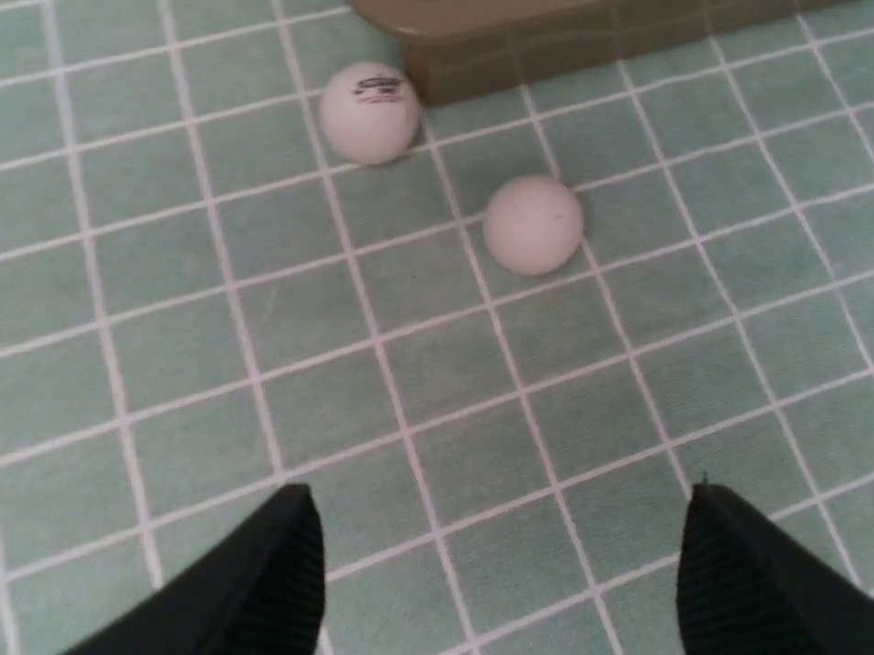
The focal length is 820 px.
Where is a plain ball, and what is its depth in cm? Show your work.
Position in the image: (533, 216)
Edges: (482, 225), (583, 225)
Span in pixels = 583 - 482 = 101 px
Physical span ≈ 4.0 cm
Depth = focal length · physical span / span in pixels = 820 · 4.0 / 101 = 32.5 cm
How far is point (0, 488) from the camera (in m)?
0.291
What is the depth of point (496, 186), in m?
0.356
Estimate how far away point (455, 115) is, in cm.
36.7
